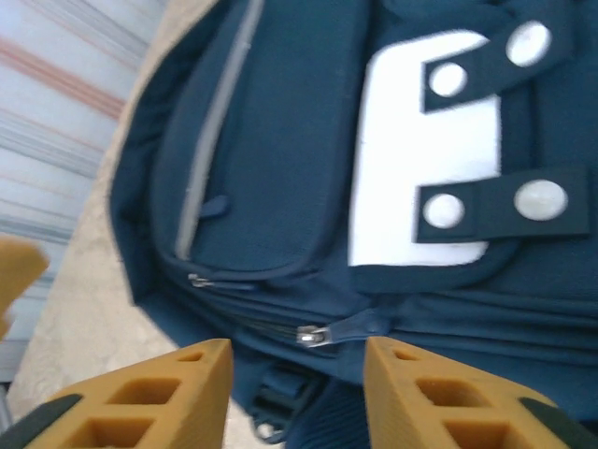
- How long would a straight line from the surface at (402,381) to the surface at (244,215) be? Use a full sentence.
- The Euclidean distance from the surface at (402,381) to the surface at (244,215) measures 0.154 meters.
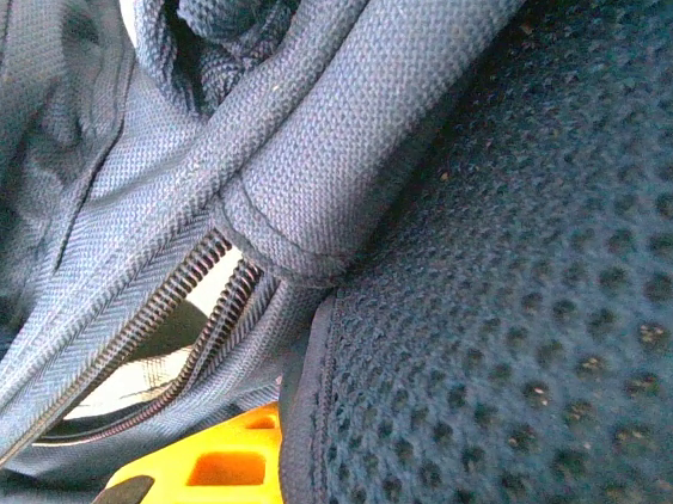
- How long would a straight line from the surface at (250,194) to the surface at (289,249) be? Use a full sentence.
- The Euclidean distance from the surface at (250,194) to the surface at (289,249) measures 0.012 meters.
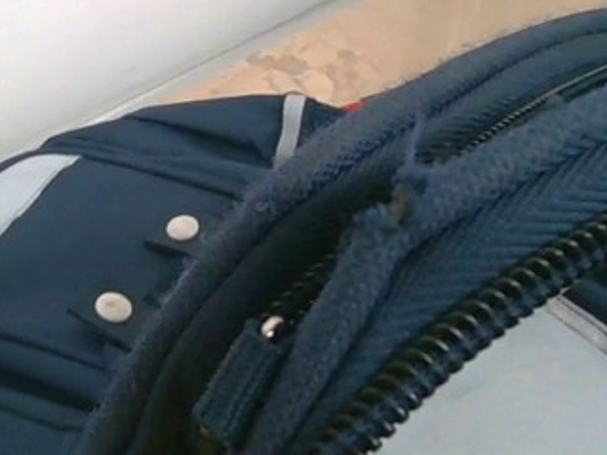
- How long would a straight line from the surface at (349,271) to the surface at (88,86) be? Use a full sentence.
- The Euclidean distance from the surface at (349,271) to the surface at (88,86) measures 0.512 meters.
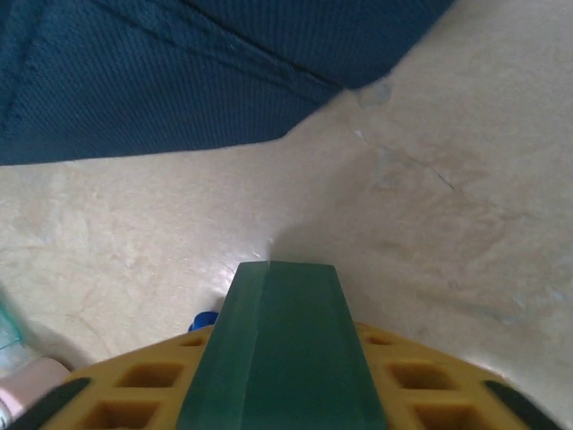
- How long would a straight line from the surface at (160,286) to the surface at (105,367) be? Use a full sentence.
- The Euclidean distance from the surface at (160,286) to the surface at (105,367) measures 0.058 meters.
